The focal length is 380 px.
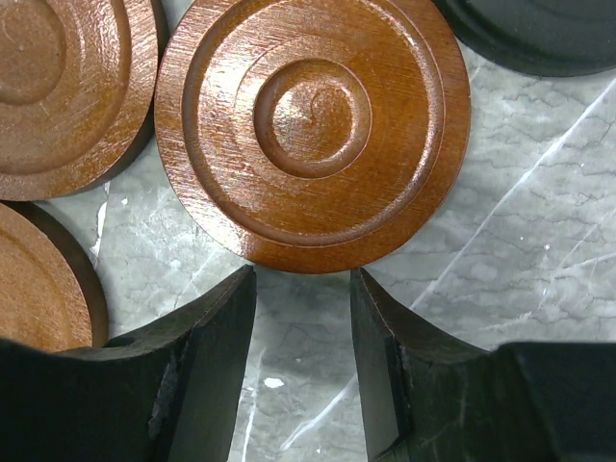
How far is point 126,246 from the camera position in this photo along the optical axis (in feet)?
0.507

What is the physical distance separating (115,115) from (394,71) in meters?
0.099

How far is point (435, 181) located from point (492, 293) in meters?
0.055

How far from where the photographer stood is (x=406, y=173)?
131 millimetres

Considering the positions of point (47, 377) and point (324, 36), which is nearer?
point (47, 377)

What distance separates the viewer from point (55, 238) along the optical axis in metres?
0.148

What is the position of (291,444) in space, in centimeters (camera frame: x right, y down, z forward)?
(-1.1, 9.6, 16.7)

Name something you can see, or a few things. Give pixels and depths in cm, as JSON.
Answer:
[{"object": "tabletop", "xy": [500, 242], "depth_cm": 14.6}]

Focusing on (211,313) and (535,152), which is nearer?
(211,313)

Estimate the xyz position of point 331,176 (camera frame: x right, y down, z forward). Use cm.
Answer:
(0.6, -1.9, 13.4)

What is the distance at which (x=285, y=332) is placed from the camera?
0.158m

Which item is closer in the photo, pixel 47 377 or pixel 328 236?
pixel 47 377

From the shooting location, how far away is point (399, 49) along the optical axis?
0.124m

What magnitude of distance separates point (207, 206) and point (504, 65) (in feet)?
0.383

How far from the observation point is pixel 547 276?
0.147 metres

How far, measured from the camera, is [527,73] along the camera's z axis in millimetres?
134

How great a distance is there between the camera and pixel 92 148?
0.447 ft

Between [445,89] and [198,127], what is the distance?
3.32 inches
